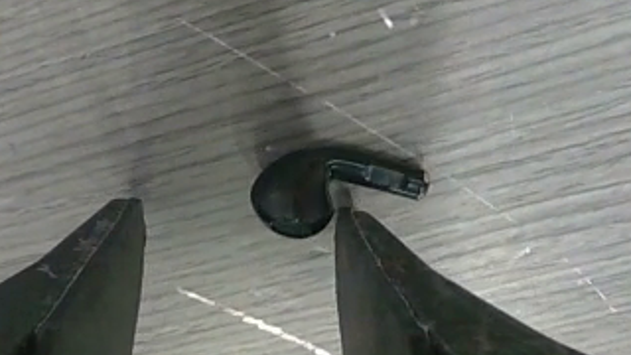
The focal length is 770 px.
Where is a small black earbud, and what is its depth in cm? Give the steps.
Pixel: (292, 202)
Edge pixels: (255, 210), (398, 160)
Apparent size = sqrt((398 - 255)**2 + (210 - 160)**2) = 151 px
Actual size ~ 2.9 cm
Depth = focal length * actual size / apparent size = 770 * 2.9 / 151 = 14.8 cm
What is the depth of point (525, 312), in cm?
16.3
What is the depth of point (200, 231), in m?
0.157
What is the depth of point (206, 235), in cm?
15.7
